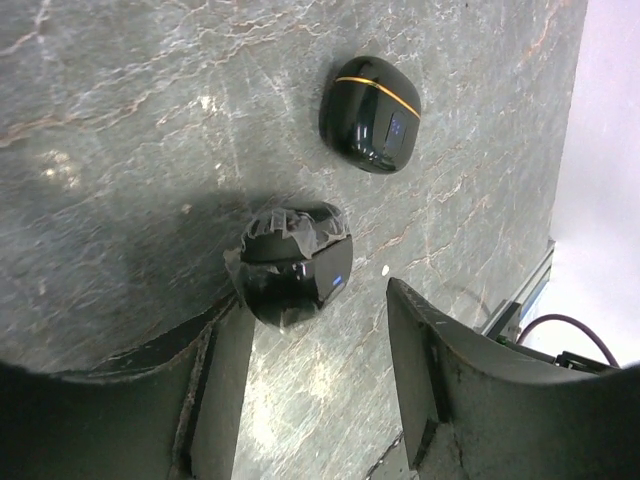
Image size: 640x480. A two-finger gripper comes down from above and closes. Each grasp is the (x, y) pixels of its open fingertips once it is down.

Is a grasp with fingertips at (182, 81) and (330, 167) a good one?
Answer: No

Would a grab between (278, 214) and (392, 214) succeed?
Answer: No

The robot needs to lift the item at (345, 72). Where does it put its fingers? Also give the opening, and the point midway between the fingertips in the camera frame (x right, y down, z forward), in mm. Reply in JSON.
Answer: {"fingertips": [[330, 173], [379, 55]], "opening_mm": 60, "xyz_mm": [13, -57, 171]}

